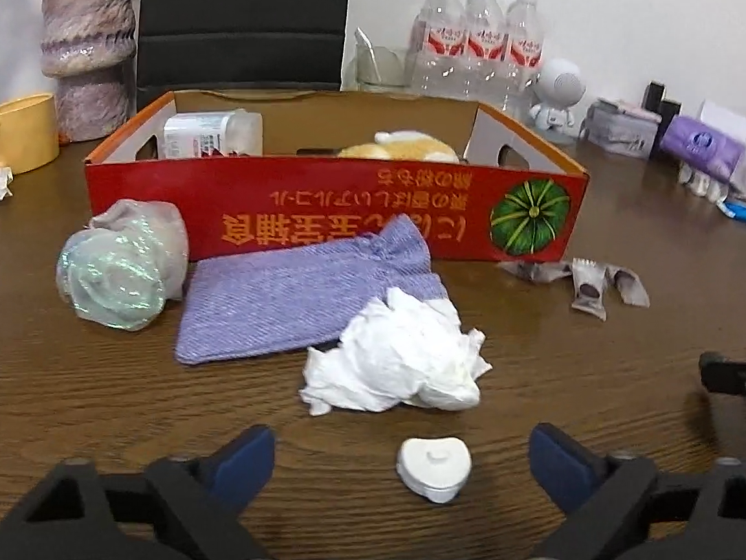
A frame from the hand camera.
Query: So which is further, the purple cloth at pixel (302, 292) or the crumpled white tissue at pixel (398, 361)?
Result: The purple cloth is more distant.
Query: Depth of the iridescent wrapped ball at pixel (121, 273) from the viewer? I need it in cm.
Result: 20.7 centimetres from the camera.
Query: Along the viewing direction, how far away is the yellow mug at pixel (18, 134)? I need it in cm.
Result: The depth is 38.0 centimetres.
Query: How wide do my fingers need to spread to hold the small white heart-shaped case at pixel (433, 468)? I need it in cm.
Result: Probably around 2.9 centimetres.
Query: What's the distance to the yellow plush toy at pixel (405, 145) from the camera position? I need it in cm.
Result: The yellow plush toy at pixel (405, 145) sits about 34.3 centimetres away.
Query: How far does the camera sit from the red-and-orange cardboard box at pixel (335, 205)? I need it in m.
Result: Roughly 0.285 metres.
